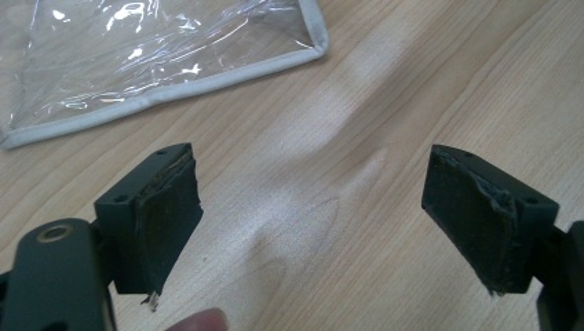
**Camera distance of the point at (230, 192)?
A: 15.6 centimetres
B: 7.3 centimetres**
A

**closest to cam between the point at (263, 178) and the point at (135, 170)?
A: the point at (263, 178)
B: the point at (135, 170)**
B

**Looking at this photo, what's the depth of the point at (515, 297)?
A: 20.0 centimetres
B: 8.0 centimetres
C: 12.6 centimetres
D: 5.0 centimetres**
C

**Ranking the point at (200, 79) and the point at (128, 200) by distance from the camera, which comes out farther?
A: the point at (128, 200)
B: the point at (200, 79)**
B

**If I drew a straight line from the point at (263, 178) to the point at (128, 200), how long would it be?
A: 27.5 centimetres
B: 9.1 centimetres
C: 13.2 centimetres
D: 19.0 centimetres**
B

